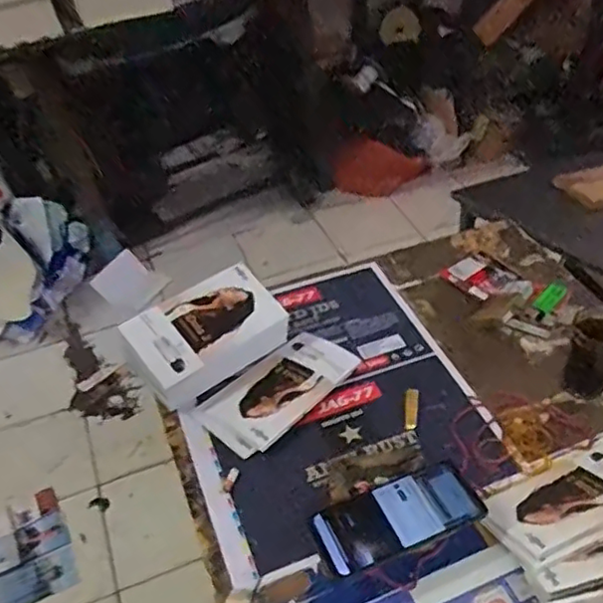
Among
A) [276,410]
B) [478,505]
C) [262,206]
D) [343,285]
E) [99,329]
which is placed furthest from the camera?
[262,206]

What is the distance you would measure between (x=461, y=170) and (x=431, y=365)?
74.77 inches

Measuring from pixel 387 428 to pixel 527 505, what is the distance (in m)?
0.18

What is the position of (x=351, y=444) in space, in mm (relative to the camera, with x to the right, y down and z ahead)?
(58, 164, 716)

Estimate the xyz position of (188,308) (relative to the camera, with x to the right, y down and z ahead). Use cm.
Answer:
(-13.6, 1.2, 80.3)

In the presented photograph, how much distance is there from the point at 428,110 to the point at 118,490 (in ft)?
5.35

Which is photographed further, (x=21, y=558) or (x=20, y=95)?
(x=20, y=95)

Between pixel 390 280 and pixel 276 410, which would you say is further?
pixel 390 280

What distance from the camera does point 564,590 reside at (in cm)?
51.0

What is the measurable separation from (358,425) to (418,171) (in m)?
1.85

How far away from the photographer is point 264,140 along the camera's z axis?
2.54 m

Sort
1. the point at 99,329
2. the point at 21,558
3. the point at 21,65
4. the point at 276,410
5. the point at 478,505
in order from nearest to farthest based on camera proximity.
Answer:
the point at 478,505, the point at 276,410, the point at 21,558, the point at 21,65, the point at 99,329

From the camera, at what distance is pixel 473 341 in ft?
2.68

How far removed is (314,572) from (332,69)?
2278 millimetres

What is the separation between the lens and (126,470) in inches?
64.38

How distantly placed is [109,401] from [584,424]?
1.45 meters

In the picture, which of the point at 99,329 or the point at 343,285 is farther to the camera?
the point at 99,329

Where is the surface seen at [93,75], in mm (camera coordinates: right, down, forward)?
(-593, -642, 1998)

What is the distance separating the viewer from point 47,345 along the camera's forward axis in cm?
211.0

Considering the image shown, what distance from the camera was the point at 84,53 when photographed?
1.89 meters

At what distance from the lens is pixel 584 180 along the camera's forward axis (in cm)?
143.8

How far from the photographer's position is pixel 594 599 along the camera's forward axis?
482mm

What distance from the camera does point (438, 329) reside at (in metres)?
0.84
